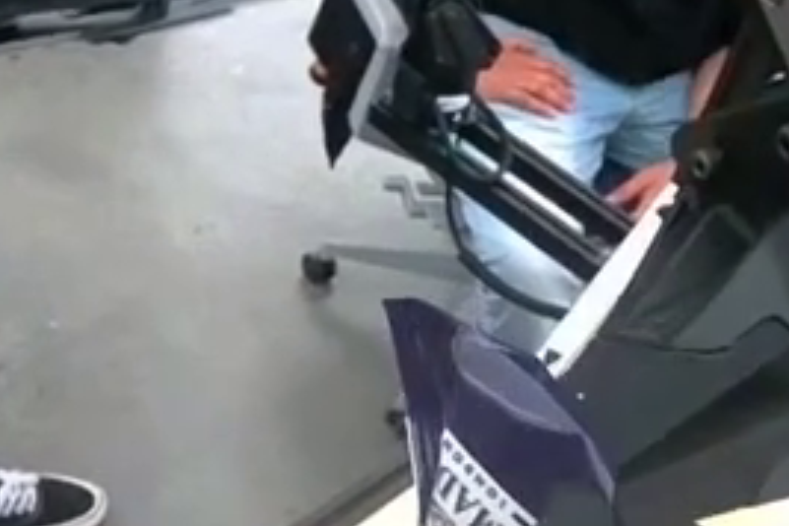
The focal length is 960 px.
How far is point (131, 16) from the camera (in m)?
2.38
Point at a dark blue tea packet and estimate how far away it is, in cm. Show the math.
Location: (500, 444)
Opposite edges: (409, 442), (573, 422)
Size in pixels = sqrt((573 - 409)**2 + (442 - 422)**2) = 165 px
Actual size ~ 2.2 cm
Distance from the camera = focal length * actual size / size in pixels = 960 * 2.2 / 165 = 12.8 cm
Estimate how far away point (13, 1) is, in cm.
215.1
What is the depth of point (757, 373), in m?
0.15
